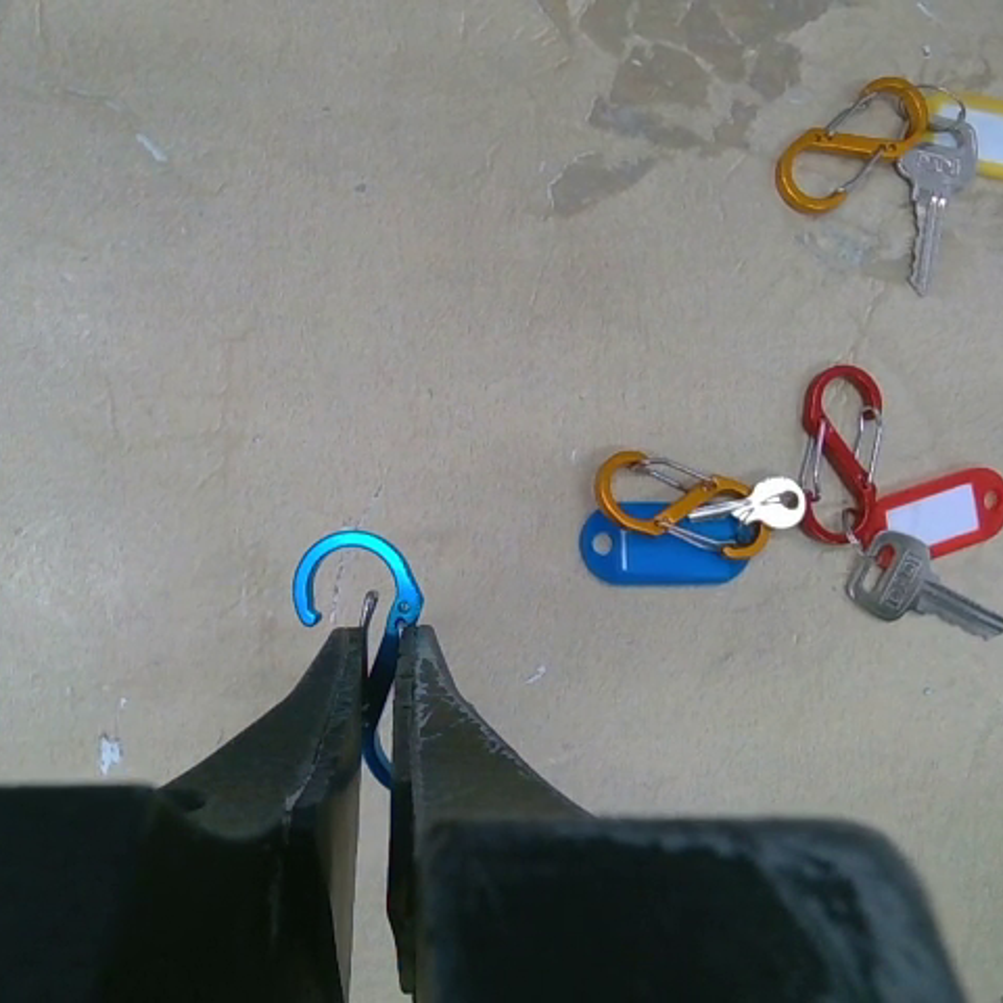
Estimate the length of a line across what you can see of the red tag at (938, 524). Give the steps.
Actual size ≈ 2.1 cm
Edge pixels: (925, 484), (947, 551)
Size in the image = √((947 - 925)² + (551 - 484)²) = 71 px
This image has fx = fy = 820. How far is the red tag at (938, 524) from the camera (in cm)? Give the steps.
Depth = focal length · actual size / size in the image = 820 · 2.1 / 71 = 24.3 cm
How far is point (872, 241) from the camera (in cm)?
23.8
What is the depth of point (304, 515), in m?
0.21
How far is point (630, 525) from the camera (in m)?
0.21
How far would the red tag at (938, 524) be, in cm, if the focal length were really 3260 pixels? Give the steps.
Depth = focal length · actual size / size in the image = 3260 · 2.1 / 71 = 96.4 cm
